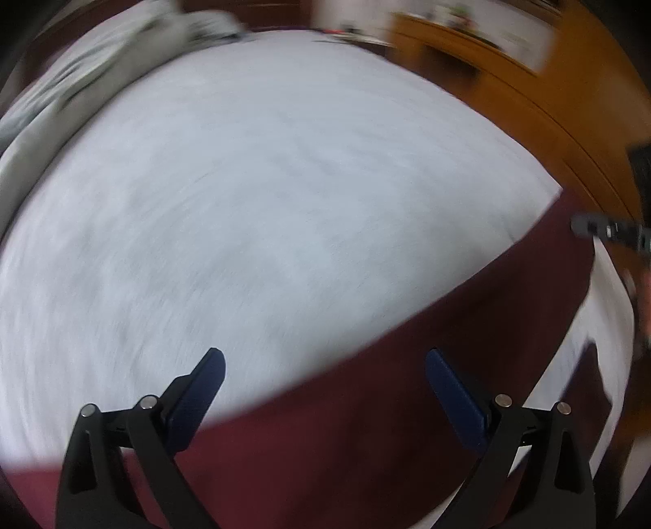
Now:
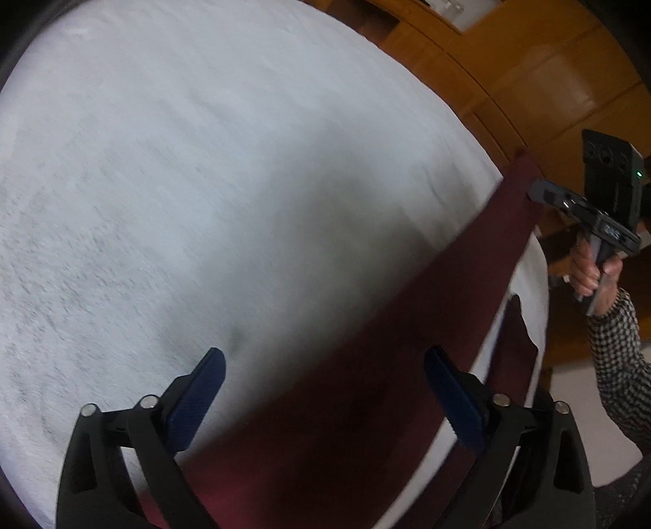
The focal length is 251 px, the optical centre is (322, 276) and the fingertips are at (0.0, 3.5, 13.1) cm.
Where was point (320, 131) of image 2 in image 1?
[410, 186]
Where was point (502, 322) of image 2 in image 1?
[575, 370]
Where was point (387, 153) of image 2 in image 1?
[469, 203]
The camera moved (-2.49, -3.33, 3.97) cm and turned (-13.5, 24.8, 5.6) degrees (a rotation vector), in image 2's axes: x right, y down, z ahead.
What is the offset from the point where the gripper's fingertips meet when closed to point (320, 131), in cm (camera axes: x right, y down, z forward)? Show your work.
Match in image 1: (410, 186)
Lens distortion: too large to triangulate
Estimated depth ≈ 22.7 cm
Right of the camera ≈ -0.3 cm
Down from the camera ≈ -14.9 cm
Offset = (right, down, depth) - fingertips = (-0.3, -14.9, 22.7) - (0.0, 3.5, 13.1) = (-0.3, -18.4, 9.6) cm
Between the fingers? no
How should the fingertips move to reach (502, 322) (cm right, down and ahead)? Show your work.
Match in image 1: (575, 370)
Lens distortion: too large to triangulate
Estimated depth ≈ 25.8 cm
Right of the camera ≈ 23.2 cm
Down from the camera ≈ 6.0 cm
Offset = (right, down, depth) - fingertips = (23.2, 6.0, 25.8) - (0.0, 3.5, 13.1) = (23.2, 2.5, 12.7) cm
Between the fingers? no
